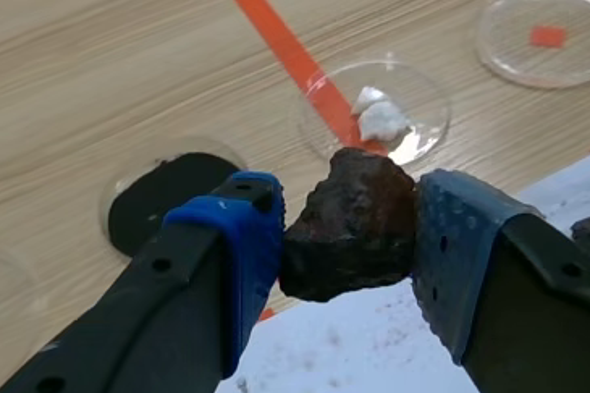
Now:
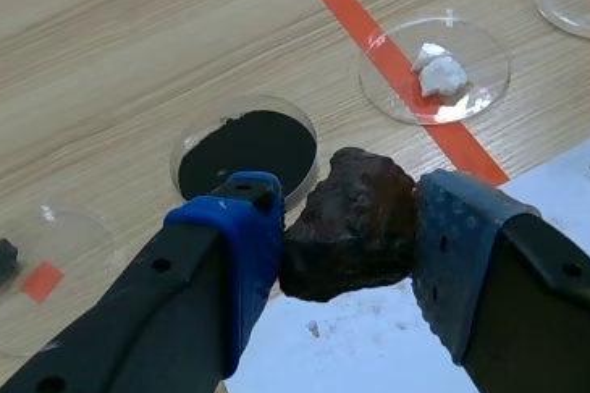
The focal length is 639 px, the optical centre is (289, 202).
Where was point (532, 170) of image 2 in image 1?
hidden
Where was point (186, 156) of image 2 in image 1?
[117, 199]
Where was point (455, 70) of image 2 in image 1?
[394, 115]
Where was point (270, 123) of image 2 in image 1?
[205, 166]
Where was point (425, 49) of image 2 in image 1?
[365, 93]
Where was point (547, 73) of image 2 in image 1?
[485, 120]
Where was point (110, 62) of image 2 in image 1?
[43, 98]
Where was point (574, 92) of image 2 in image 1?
[512, 140]
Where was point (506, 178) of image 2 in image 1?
hidden
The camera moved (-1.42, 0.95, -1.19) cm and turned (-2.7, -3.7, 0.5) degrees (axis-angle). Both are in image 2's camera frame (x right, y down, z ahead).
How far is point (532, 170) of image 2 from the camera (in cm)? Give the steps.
Match in image 1: hidden, so can't triangulate
Depth by eye ≈ 34.6 cm
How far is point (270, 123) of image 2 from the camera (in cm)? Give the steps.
Match in image 1: (205, 166)
Lens distortion: small
Corrected for the turn = (205, 166) rotated by (2.7, 3.7, -0.5) degrees = (246, 137)
Parallax in x = 246 - 270 = -24 px
Pixels from centre = 246 - 289 = -43 px
Depth = (focal length × move right - pixels from centre × move ahead) / parallax = (639 × (-1.42) - (-43) × (-1.19)) / (-24) = (-907.38 - 51.17) / (-24) = -958.55 / (-24) = 39.9 cm
